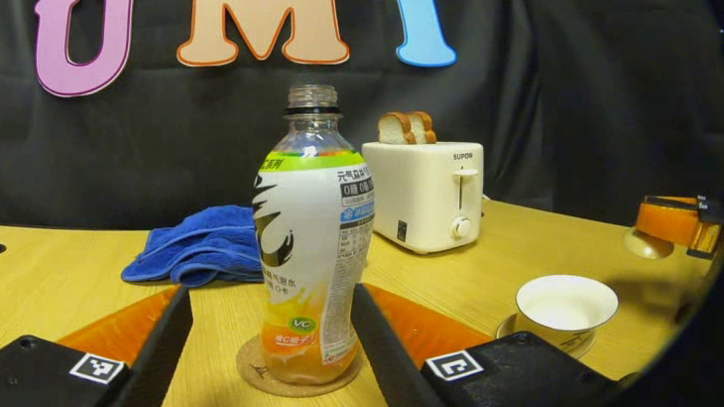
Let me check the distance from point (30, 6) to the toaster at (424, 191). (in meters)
Roughly 0.891 m
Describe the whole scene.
A gripper with black and orange fingers reaches toward a labelled drink bottle in the middle of a table. Behind it are a crumpled blue cloth and a cream toaster holding bread, with a white cup to the right and part of another orange and black gripper at the right edge. A dark cloth with large colourful letters hangs at the back.
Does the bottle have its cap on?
No, the bottle is standing open with no cap on it.
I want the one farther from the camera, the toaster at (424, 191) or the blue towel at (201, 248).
The toaster
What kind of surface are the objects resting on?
A light wood-look tabletop
